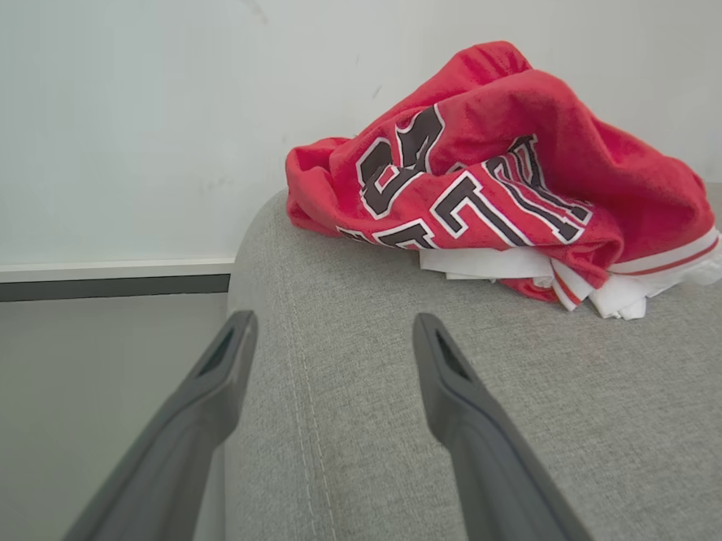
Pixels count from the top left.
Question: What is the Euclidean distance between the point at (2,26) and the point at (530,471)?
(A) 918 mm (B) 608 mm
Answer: B

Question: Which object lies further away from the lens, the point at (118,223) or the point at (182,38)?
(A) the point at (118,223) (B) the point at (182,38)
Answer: A

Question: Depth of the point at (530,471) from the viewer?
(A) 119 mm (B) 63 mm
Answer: B

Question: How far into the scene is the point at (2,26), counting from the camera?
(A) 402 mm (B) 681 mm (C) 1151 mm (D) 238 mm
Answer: A

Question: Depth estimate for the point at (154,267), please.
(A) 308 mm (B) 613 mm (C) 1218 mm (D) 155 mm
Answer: B

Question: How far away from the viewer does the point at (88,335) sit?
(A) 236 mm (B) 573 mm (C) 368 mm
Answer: B

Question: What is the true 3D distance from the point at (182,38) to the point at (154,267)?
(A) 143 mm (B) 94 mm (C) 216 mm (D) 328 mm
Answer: D

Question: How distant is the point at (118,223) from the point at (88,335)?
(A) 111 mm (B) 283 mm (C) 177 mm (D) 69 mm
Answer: C

